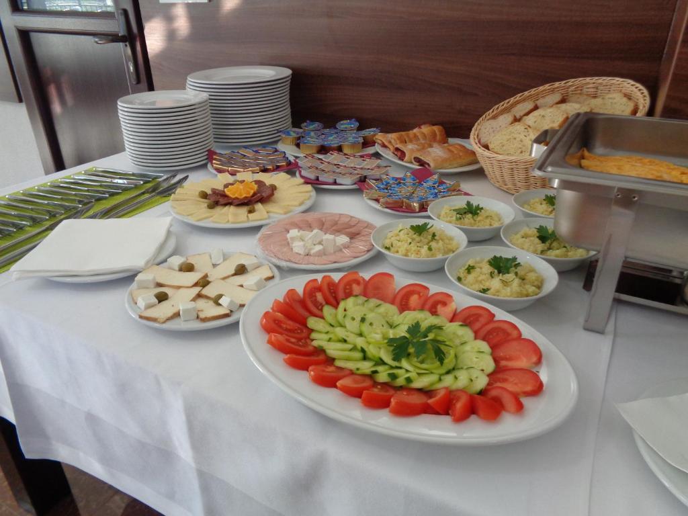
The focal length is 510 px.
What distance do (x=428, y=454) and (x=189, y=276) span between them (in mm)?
573

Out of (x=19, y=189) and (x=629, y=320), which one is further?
(x=19, y=189)

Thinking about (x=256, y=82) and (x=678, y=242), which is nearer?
(x=678, y=242)

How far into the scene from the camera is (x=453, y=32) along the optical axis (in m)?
1.69

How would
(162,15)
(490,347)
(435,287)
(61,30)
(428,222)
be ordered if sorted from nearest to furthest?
(490,347), (435,287), (428,222), (162,15), (61,30)

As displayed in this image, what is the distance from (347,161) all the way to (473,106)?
52 centimetres

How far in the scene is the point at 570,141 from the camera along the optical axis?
3.15ft

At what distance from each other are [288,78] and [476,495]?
165cm

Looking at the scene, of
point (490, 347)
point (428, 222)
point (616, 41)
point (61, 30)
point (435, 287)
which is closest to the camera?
point (490, 347)

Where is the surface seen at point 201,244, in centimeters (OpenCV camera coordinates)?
(-34, -3, 122)

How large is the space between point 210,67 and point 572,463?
82.0 inches

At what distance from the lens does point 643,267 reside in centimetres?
100

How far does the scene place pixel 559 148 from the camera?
3.01 ft

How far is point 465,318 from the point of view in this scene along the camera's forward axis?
81 cm

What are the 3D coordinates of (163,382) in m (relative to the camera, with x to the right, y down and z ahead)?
(-0.28, 0.20, 0.80)

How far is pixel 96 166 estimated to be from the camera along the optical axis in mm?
1723

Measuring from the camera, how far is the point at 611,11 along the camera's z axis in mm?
1475

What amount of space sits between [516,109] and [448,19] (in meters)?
0.41

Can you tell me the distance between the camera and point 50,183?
152 cm

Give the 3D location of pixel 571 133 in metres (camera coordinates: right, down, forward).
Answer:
(0.45, -0.24, 1.00)

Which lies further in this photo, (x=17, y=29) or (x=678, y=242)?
(x=17, y=29)

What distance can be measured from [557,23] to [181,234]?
4.16ft

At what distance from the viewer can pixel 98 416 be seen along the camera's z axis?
36.8 inches
